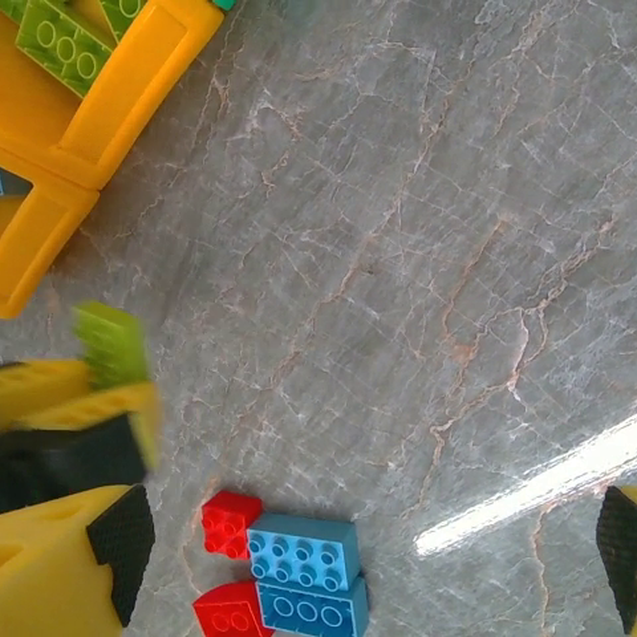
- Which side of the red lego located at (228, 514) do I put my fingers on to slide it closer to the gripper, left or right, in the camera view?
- left
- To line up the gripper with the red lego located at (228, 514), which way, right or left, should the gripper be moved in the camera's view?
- left
